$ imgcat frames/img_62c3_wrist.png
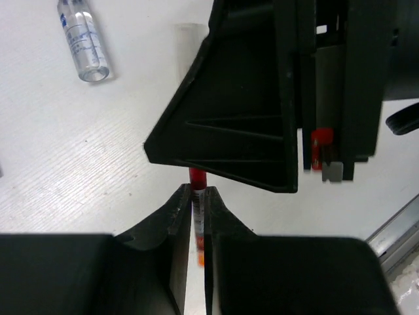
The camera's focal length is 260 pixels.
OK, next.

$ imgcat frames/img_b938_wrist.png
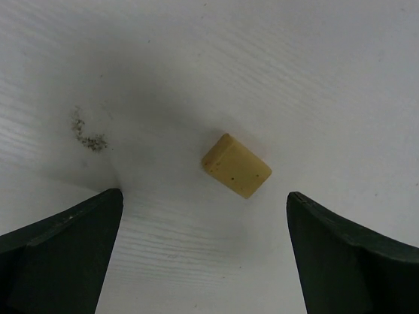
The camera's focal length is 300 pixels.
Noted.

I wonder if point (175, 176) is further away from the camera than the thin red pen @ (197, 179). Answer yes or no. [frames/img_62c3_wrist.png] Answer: yes
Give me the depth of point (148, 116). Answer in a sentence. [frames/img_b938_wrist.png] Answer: Its depth is about 5.4 inches.
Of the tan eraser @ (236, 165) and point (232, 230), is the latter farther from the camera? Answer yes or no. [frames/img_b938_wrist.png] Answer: yes
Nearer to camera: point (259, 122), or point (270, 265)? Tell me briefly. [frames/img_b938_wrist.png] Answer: Closer: point (259, 122)
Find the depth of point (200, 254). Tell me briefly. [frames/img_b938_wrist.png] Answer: Around 7.4 inches.
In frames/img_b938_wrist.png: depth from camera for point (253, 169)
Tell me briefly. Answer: About 6.1 inches from the camera.
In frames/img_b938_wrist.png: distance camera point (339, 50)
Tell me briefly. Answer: Looks like 6.0 inches.
